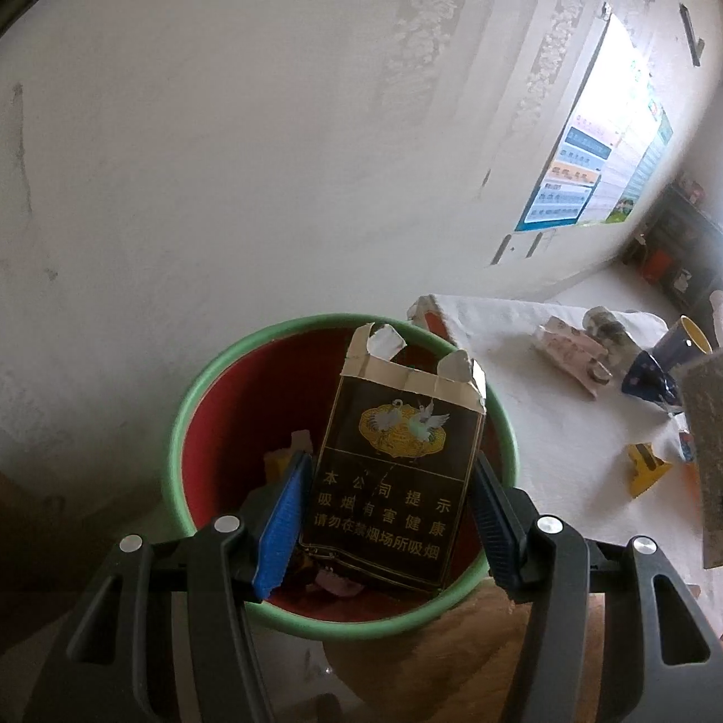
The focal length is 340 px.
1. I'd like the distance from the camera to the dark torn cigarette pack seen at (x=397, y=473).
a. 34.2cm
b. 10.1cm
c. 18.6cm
b. 10.1cm
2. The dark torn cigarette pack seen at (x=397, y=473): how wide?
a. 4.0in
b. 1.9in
b. 1.9in
